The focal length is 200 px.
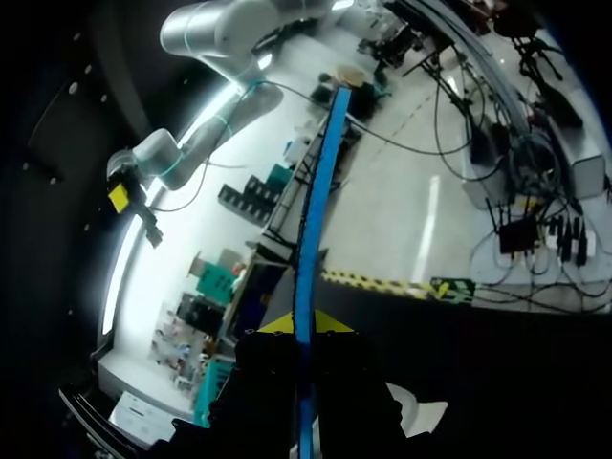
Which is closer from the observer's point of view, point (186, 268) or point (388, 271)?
point (388, 271)

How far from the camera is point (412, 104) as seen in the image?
2042 millimetres

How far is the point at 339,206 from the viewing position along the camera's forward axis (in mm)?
2749

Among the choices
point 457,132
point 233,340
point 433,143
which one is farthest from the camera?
point 233,340

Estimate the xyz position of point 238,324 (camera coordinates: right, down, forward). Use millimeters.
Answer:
(-912, 1205, 2408)

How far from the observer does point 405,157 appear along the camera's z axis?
180.2cm

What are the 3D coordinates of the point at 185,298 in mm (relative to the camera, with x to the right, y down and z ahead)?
(-1595, 842, 2208)

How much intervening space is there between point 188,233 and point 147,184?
99.8 centimetres

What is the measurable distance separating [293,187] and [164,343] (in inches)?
133.87

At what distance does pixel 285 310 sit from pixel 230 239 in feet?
8.214

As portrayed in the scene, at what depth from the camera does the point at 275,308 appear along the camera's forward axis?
67.6cm

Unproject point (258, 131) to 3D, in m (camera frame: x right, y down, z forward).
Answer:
(-0.853, -1.832, 3.187)

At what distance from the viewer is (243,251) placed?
2.888 metres

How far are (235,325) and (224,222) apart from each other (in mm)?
1504

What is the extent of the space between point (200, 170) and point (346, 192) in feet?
7.643

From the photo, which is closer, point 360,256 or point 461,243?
point 461,243

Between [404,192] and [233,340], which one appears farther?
[233,340]

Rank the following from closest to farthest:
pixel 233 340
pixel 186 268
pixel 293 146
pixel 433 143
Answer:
1. pixel 433 143
2. pixel 233 340
3. pixel 186 268
4. pixel 293 146

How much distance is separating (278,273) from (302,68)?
4.559 m

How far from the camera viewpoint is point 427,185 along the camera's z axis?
4.457 ft

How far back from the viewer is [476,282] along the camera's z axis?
626mm

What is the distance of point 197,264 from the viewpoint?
2352mm

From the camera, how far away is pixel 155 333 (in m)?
2.269
